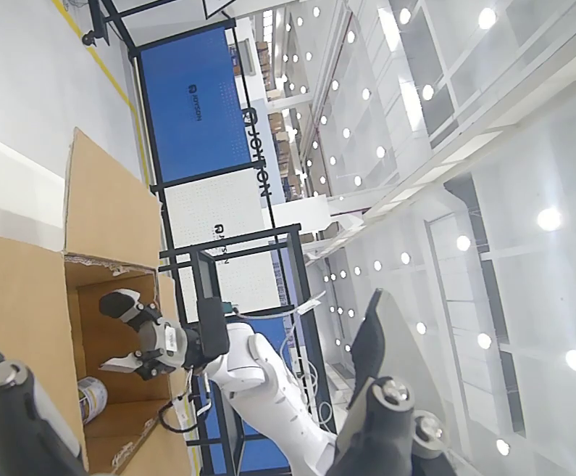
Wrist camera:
- the spot at x=513, y=338 z distance from camera: 4.6 m
- range to the spot at x=462, y=77: 4.7 m
- depth to the spot at x=48, y=226: 0.5 m
- the spot at x=1, y=296 depth value: 0.2 m
- the spot at x=524, y=280 depth from viewpoint: 4.5 m
